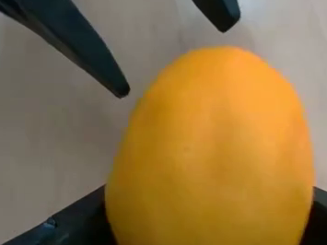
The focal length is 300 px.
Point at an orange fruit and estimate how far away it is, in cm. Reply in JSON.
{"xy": [211, 173], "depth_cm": 6.9}
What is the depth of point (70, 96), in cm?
14.8
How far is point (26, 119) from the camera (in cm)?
14.7
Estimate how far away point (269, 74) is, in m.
0.082
